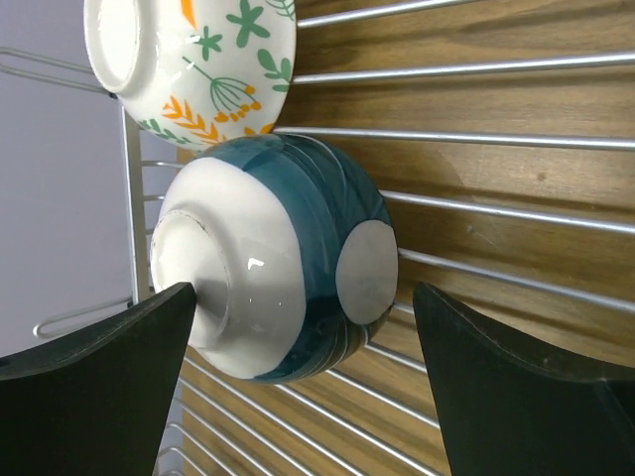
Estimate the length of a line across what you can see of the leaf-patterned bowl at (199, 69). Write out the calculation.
Actual span: about 9.3 cm
Edge pixels: (96, 75), (291, 75)
Apparent span = 291 - 96 = 195 px
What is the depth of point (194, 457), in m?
0.39
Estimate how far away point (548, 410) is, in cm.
6.3
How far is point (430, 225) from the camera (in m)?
0.20
